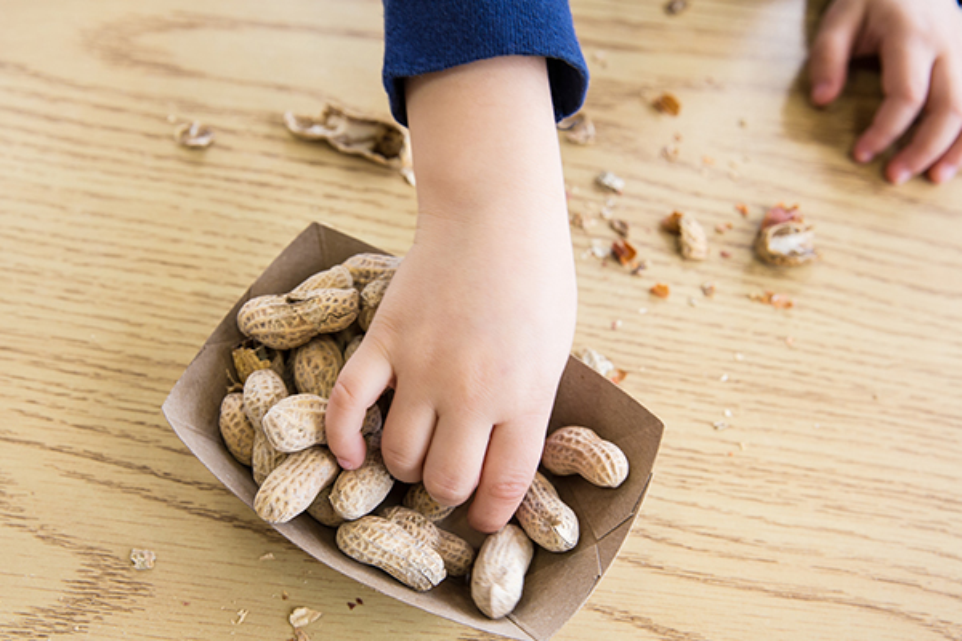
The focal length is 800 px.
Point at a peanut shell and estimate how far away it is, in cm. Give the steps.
Pixel: (297, 316)
Edges: (238, 327), (358, 306)
Apparent span = sqrt((358 - 238)**2 + (327 - 306)**2) = 122 px
Physical span ~ 3.4 cm
Depth = focal length * physical span / apparent span = 800 * 3.4 / 122 = 22.3 cm
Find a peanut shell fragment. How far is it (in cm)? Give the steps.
Pixel: (356, 135)
Edges: (284, 114), (409, 153)
Apparent span = sqrt((409 - 284)**2 + (153 - 114)**2) = 131 px
Physical span ~ 5.0 cm
Depth = focal length * physical span / apparent span = 800 * 5.0 / 131 = 30.5 cm
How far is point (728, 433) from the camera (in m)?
0.262
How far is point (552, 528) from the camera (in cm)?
21.6
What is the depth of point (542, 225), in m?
0.220
